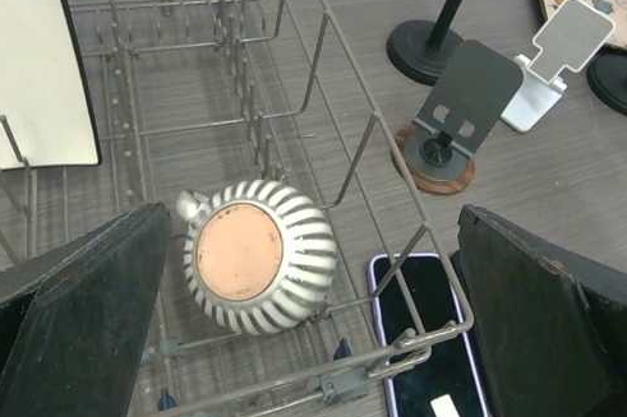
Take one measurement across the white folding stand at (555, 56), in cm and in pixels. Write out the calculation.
True span ≈ 15.6 cm
Endpoints: (504, 121), (593, 9)
Span in pixels = √((593 - 504)² + (121 - 9)²) = 143 px
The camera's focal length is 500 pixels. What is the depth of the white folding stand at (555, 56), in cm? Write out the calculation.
Depth = focal length · true span / span in pixels = 500 · 15.6 / 143 = 54.5 cm
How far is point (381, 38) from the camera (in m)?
0.65
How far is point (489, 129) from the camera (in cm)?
46.9
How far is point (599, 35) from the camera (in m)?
0.56
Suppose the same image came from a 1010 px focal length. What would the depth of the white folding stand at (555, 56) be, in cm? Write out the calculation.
Depth = focal length · true span / span in pixels = 1010 · 15.6 / 143 = 110.2 cm
